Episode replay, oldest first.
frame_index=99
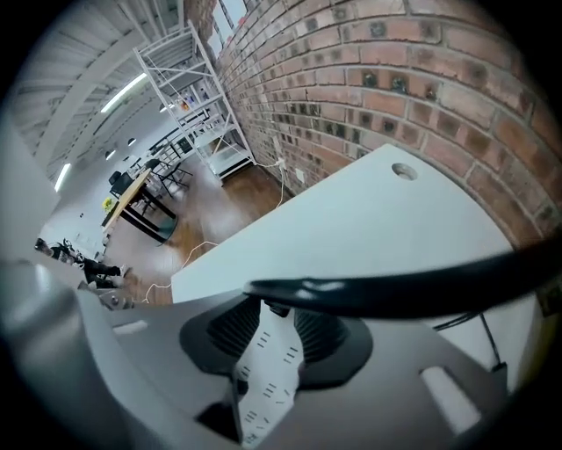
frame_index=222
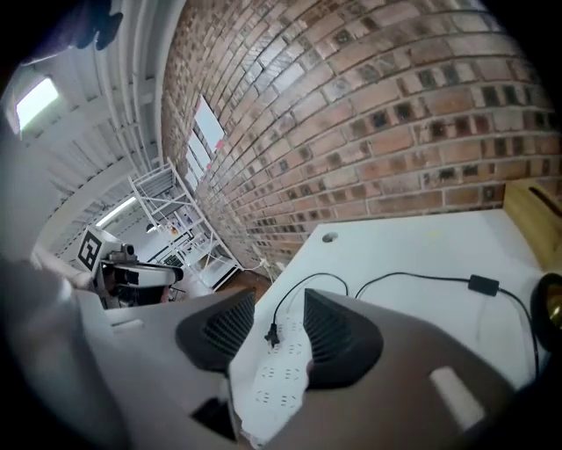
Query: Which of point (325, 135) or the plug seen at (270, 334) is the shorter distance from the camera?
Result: The plug seen at (270, 334)
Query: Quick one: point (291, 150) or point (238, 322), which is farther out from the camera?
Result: Point (291, 150)
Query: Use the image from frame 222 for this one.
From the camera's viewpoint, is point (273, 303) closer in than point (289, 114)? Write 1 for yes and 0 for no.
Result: 1
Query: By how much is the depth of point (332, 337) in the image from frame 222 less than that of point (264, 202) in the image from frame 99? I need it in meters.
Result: 1.34 m
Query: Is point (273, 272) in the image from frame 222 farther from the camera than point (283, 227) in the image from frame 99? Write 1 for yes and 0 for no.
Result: 1
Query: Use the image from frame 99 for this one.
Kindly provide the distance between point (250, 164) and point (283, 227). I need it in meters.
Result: 1.94 m
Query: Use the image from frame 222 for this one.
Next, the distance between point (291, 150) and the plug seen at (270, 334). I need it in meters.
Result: 0.54 m
